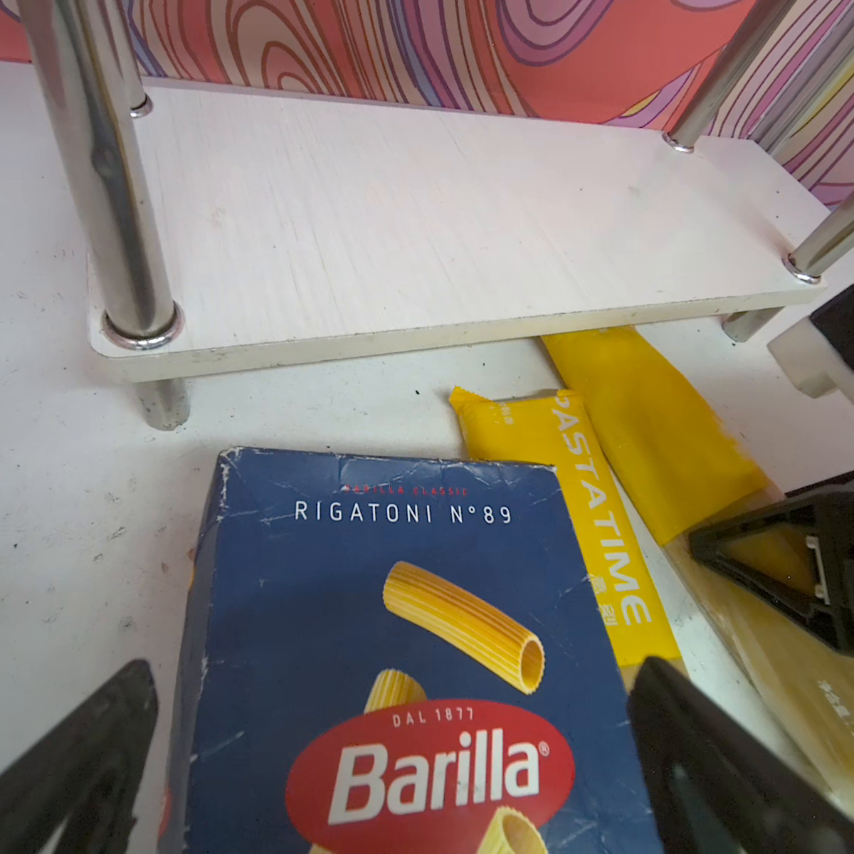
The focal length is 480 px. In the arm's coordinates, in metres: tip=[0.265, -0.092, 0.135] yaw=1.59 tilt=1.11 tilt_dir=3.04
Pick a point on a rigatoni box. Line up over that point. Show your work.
Rigatoni box: pixel (368, 628)
Going straight down, the gripper lands at: (339, 728)
Gap right in the image ≈ 0.009 m
Gap up in the image ≈ 0.027 m
Image right, in the arm's axes = (cos(yaw), sin(yaw)) = (cos(1.59), sin(1.59)) = (-0.019, 1.000)
Image up, in the arm's axes = (-sin(yaw), cos(yaw)) = (-1.000, -0.019)
Move = gap right × image right + gap up × image up = 0.009 × (-0.019, 1.000) + 0.027 × (-1.000, -0.019) = (-0.027, 0.008) m
Goal = tip + move = (0.265, -0.092) + (-0.027, 0.008) = (0.238, -0.084) m
Length of the move = √((-0.027)² + 0.008²) = 0.028 m
Lined up before the move (within 0.02 m)? 0.028 ≥ 0.02, so no
